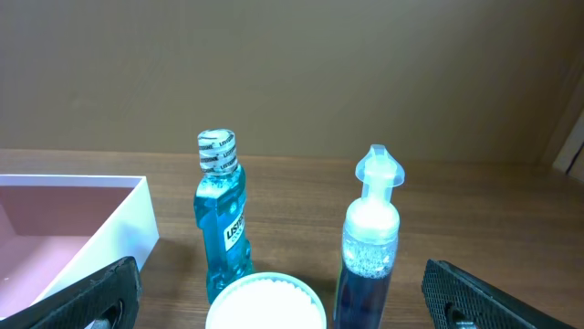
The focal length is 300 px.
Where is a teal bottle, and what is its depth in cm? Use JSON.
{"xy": [220, 196], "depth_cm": 24.6}
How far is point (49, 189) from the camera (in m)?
0.36
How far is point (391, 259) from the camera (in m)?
0.22
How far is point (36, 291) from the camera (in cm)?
31.1
